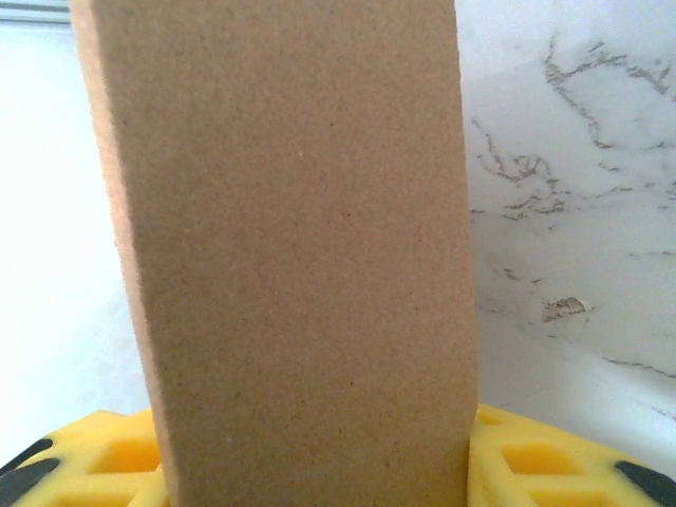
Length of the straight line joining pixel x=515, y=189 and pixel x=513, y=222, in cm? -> roughly 0.9 cm
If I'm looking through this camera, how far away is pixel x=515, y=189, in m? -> roughly 0.110 m
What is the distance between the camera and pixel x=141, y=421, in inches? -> roughly 3.0 in
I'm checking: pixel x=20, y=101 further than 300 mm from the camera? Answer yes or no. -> yes
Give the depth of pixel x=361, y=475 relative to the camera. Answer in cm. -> roughly 6.3 cm
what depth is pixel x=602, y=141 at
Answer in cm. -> roughly 9.0 cm
